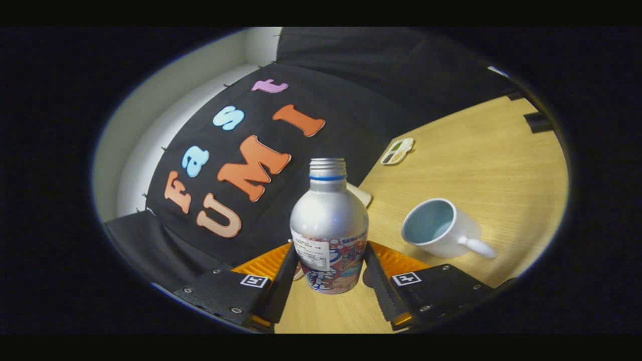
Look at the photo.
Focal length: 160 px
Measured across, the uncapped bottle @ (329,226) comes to 56 millimetres.
